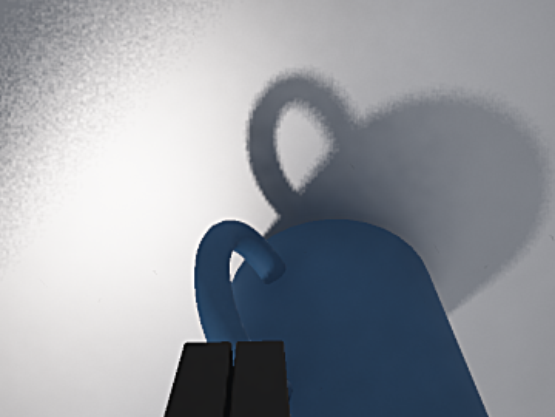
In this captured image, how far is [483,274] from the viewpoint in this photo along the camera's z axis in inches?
9.10

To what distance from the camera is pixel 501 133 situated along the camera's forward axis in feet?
0.654

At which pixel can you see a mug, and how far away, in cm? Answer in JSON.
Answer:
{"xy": [366, 388], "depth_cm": 14.6}

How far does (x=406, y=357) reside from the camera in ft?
0.517

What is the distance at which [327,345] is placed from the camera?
0.527ft

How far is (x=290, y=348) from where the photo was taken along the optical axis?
165 mm

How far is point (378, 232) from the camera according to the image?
214 mm
